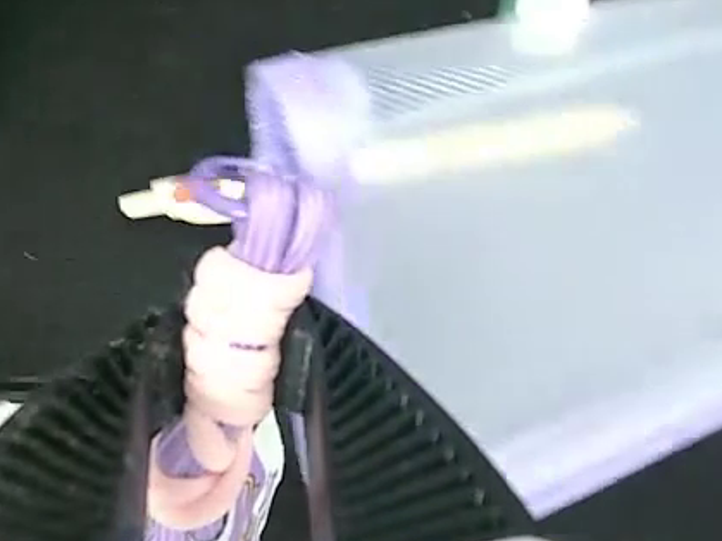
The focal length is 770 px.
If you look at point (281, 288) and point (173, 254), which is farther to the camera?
point (173, 254)

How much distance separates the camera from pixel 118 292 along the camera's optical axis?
225 mm

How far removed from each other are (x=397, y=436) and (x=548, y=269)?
14.7cm

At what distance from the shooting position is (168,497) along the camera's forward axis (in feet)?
0.437

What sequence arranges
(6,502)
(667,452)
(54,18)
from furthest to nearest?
1. (667,452)
2. (54,18)
3. (6,502)

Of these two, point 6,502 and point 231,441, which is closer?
point 6,502

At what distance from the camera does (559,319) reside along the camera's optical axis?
0.806 feet

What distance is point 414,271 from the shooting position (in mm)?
227

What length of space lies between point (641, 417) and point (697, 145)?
9.0cm

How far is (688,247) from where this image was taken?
0.243m

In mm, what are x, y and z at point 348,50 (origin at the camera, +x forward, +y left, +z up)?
(207, 3, 59)

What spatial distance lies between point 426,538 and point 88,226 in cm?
16.1

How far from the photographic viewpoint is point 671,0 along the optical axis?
0.213m

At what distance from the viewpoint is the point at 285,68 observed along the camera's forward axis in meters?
0.204

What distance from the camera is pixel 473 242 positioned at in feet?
0.758

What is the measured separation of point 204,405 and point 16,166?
117mm

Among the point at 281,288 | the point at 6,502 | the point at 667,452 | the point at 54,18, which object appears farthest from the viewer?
the point at 667,452

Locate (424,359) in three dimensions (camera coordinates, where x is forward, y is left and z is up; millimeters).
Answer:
(237, -19, -27)

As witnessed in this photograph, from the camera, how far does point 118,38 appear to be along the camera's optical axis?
199 mm

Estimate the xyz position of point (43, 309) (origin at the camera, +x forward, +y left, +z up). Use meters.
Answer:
(0.224, 0.094, -0.012)

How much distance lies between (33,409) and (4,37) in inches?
5.16

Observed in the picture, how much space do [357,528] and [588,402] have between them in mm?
185

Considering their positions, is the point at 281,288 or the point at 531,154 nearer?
the point at 281,288
